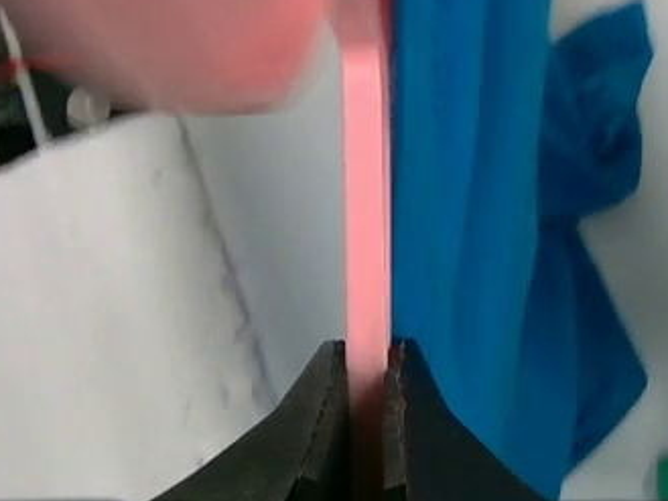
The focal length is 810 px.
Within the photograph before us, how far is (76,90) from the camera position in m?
0.562

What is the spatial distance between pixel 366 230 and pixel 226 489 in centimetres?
5.9

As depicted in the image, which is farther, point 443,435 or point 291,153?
point 291,153

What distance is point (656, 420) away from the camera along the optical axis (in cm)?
47.0

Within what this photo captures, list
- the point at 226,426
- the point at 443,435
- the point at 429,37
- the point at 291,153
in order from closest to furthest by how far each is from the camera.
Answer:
1. the point at 443,435
2. the point at 429,37
3. the point at 226,426
4. the point at 291,153

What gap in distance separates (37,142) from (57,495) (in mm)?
231

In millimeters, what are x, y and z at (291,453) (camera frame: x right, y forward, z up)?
(-5, 91, -23)

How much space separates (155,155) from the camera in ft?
1.786

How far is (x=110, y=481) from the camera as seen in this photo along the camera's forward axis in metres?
0.496

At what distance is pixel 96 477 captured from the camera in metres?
0.498

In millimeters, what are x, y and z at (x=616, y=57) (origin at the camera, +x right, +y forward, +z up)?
(185, 512, 126)

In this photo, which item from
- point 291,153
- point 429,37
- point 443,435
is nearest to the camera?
point 443,435

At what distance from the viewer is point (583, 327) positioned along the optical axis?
48.3 cm

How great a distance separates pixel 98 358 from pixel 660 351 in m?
0.350

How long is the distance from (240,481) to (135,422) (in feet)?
1.450

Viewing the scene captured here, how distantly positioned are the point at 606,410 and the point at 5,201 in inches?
16.09

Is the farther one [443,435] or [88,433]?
[88,433]

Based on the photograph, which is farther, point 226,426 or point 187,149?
point 187,149

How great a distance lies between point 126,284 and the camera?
1.721ft

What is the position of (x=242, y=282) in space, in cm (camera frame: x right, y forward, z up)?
(-5.7, 51.9, -2.1)

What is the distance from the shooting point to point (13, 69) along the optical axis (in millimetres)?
573

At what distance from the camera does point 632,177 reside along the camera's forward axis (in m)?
0.496

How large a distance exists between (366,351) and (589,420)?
385mm
